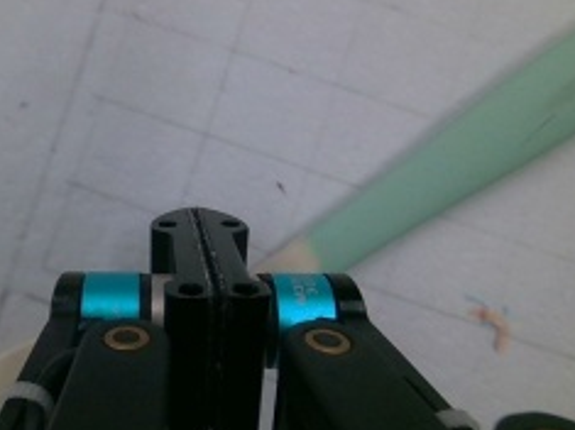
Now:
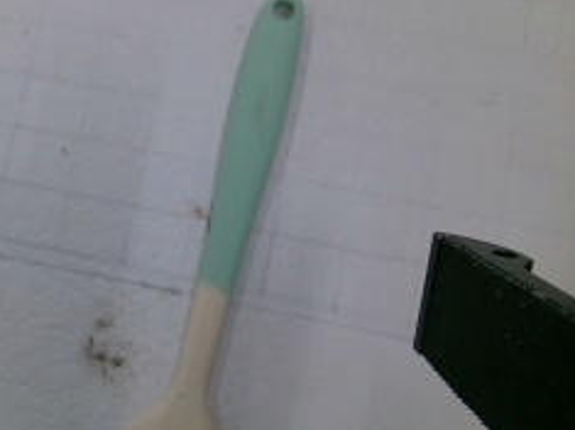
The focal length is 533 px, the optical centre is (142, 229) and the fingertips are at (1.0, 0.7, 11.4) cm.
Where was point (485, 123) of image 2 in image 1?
out of view
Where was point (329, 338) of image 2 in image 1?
out of view
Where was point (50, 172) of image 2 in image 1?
[254, 218]
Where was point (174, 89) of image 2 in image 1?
[471, 110]
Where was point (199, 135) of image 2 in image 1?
[501, 193]
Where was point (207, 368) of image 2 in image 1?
out of view
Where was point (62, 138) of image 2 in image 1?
[279, 164]
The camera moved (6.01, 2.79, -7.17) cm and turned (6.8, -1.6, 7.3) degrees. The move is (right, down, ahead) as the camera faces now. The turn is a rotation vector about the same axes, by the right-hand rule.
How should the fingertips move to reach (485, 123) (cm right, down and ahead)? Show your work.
In image 1: out of view, so can't triangulate
Estimated depth ~ 17.7 cm
Right of the camera = (x - centre x) * depth / focal length = (485 - 142) * 17.7 / 533 = 11.4 cm
Down from the camera = (y - centre y) * depth / focal length = (123 - 229) * 17.7 / 533 = -3.5 cm
From the fingertips = (right, down, depth) - fingertips = (11.4, -3.5, 17.7) - (1.0, 0.7, 11.4) = (10.4, -4.2, 6.3) cm
Between the fingers? no
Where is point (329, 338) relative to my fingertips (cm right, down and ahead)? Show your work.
In image 1: out of view, so can't triangulate
Estimated depth ~ 17.3 cm
Right of the camera = (x - centre x) * depth / focal length = (329 - 142) * 17.3 / 533 = 6.1 cm
Down from the camera = (y - centre y) * depth / focal length = (338 - 229) * 17.3 / 533 = 3.5 cm
From the fingertips = (right, down, depth) - fingertips = (6.1, 3.5, 17.3) - (1.0, 0.7, 11.4) = (5.1, 2.8, 5.9) cm
Between the fingers? no
